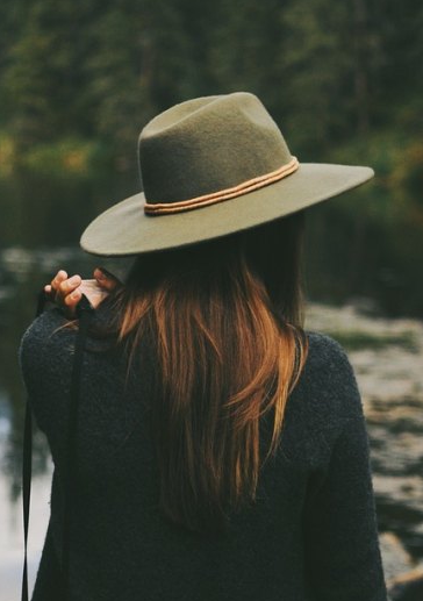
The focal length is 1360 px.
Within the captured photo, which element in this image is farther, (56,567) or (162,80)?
(162,80)

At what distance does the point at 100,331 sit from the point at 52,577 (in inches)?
18.3

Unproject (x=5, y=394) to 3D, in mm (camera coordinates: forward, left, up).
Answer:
(9657, 1471, -672)

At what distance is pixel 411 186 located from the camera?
39535 mm

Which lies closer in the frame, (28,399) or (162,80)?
(28,399)

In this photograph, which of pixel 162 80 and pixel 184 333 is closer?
pixel 184 333

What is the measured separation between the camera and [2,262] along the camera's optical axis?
18364 millimetres

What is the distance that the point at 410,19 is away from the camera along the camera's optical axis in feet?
173

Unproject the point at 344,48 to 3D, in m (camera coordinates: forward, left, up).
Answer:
(51.34, -5.04, 9.55)

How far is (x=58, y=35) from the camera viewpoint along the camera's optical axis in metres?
69.1

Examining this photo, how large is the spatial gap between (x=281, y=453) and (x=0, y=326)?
10.8 meters

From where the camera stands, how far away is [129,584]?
2.02 metres

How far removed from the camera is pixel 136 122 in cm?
5801

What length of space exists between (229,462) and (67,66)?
66665 millimetres

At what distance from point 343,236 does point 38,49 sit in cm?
4614

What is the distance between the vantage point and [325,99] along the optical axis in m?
50.1

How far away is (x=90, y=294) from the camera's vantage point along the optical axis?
2.08 m

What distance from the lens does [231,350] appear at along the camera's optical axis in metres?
1.95

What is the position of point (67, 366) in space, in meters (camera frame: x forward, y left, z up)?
(2.01, 0.21, -0.10)

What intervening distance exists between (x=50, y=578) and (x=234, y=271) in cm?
62

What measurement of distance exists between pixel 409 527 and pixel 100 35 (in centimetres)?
5888
